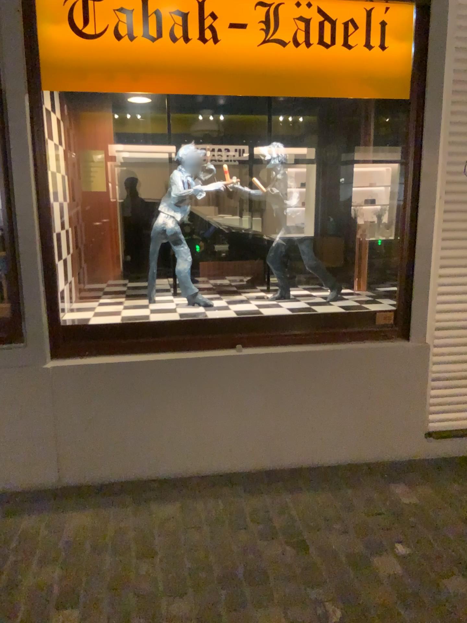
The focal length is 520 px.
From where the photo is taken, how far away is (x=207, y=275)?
3.74 m

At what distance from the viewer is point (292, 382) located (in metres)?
2.68

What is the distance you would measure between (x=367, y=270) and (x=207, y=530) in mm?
3177

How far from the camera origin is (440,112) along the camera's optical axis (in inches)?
101

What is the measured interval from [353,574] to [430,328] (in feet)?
4.39

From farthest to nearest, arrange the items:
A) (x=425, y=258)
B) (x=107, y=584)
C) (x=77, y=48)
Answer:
(x=425, y=258) → (x=77, y=48) → (x=107, y=584)

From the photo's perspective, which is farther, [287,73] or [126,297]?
[126,297]

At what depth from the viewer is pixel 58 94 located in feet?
7.70

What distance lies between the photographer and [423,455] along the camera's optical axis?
290 cm

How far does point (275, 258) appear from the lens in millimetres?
3051

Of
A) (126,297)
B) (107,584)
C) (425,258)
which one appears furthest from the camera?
(126,297)

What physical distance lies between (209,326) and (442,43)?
180 cm

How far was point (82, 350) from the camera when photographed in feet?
8.38

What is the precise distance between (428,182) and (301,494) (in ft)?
5.53

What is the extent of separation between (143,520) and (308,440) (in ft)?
3.14

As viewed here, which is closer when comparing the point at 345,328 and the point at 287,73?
the point at 287,73

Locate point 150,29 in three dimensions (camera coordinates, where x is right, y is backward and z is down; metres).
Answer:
(-0.37, -2.35, -1.25)

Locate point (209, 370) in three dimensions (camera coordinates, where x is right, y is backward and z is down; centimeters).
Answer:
(-12, -259, 33)

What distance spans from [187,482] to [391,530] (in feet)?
3.25

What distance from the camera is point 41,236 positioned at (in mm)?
2324

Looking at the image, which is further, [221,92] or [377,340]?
[377,340]

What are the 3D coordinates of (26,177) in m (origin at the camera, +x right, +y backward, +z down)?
(-0.91, -2.28, -0.56)

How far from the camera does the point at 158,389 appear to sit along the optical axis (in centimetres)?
256
